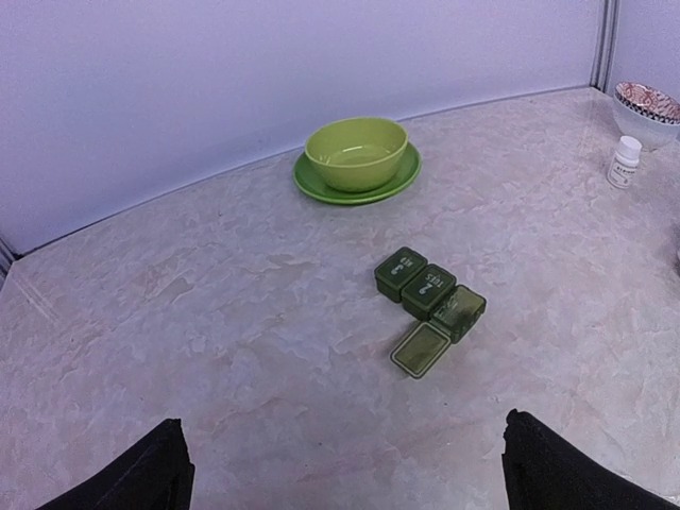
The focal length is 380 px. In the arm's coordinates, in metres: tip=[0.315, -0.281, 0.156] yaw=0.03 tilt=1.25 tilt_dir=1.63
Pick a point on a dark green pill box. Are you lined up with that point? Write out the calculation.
Dark green pill box: pixel (405, 265)
Going straight down, the gripper lands at: (372, 505)
Error right in the image ~ 0.038 m
Error up in the image ~ 0.177 m
Image right, in the arm's axes = (cos(yaw), sin(yaw)) = (cos(0.03), sin(0.03)) = (1.000, 0.030)
Image up, in the arm's axes = (-sin(yaw), cos(yaw)) = (-0.030, 1.000)
Move = error right * image right + error up * image up = 0.038 * (1.000, 0.030) + 0.177 * (-0.030, 1.000) = (0.033, 0.178) m
Goal = tip + move = (0.315, -0.281) + (0.033, 0.178) = (0.348, -0.103) m
Distance to move = sqrt(0.033**2 + 0.178**2) = 0.181 m
Lined up (within 0.02 m)? 0.181 >= 0.02, so no
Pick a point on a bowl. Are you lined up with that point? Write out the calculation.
Bowl: pixel (355, 153)
Going straight down, the gripper lands at: (372, 505)
Error right in the image ~ 0.005 m (measured in the arm's xy plane; from this camera angle, the point appears left of the landing spot)
Error up in the image ~ 0.368 m
Image right, in the arm's axes = (cos(yaw), sin(yaw)) = (cos(0.03), sin(0.03)) = (1.000, 0.030)
Image up, in the arm's axes = (-sin(yaw), cos(yaw)) = (-0.030, 1.000)
Move = error right * image right + error up * image up = 0.005 * (1.000, 0.030) + 0.368 * (-0.030, 1.000) = (-0.006, 0.368) m
Goal = tip + move = (0.315, -0.281) + (-0.006, 0.368) = (0.309, 0.087) m
Distance to move = sqrt((-0.006)**2 + 0.368**2) = 0.368 m
Lined up (within 0.02 m)? 0.368 >= 0.02, so no
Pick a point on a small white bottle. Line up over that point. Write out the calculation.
Small white bottle: pixel (627, 156)
Going straight down, the gripper lands at: (372, 505)
Error right in the image ~ 0.324 m
Error up in the image ~ 0.283 m
Image right, in the arm's axes = (cos(yaw), sin(yaw)) = (cos(0.03), sin(0.03)) = (1.000, 0.030)
Image up, in the arm's axes = (-sin(yaw), cos(yaw)) = (-0.030, 1.000)
Move = error right * image right + error up * image up = 0.324 * (1.000, 0.030) + 0.283 * (-0.030, 1.000) = (0.316, 0.293) m
Goal = tip + move = (0.315, -0.281) + (0.316, 0.293) = (0.631, 0.012) m
Distance to move = sqrt(0.316**2 + 0.293**2) = 0.431 m
Already lined up (within 0.02 m)? 0.431 >= 0.02, so no
